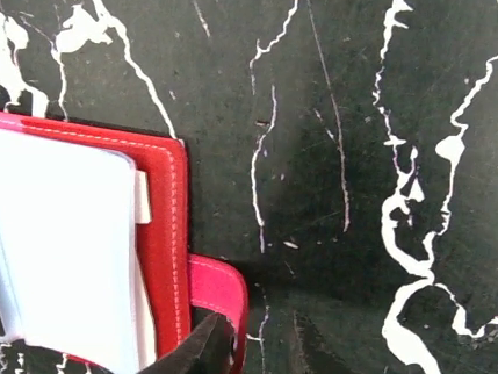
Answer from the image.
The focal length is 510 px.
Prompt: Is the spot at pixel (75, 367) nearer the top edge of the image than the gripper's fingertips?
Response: No.

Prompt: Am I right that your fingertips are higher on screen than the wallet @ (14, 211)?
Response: No.

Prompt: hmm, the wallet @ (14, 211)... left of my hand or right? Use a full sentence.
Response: To reach the wallet @ (14, 211), the hand has to go left.

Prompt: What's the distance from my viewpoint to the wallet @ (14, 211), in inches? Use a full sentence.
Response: The wallet @ (14, 211) appears at a camera distance of 6.9 inches.

